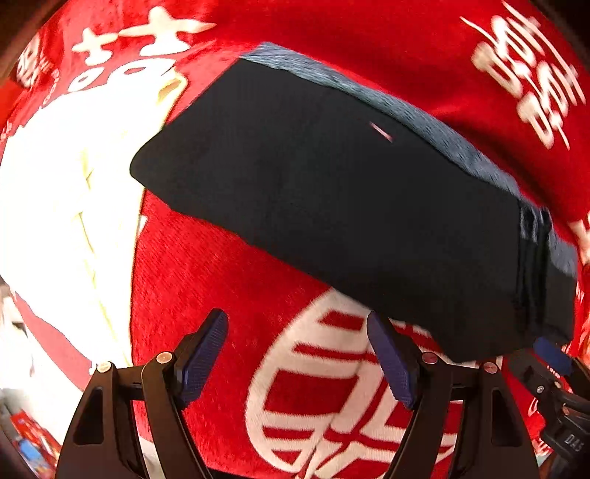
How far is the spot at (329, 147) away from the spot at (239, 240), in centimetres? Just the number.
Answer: 9.6
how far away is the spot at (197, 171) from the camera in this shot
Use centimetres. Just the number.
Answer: 15.1
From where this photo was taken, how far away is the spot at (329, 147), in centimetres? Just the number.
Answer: 16.0
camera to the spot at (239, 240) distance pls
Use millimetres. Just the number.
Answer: 154
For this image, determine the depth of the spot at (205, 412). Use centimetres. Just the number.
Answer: 13.5
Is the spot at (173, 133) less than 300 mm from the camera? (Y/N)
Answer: Y
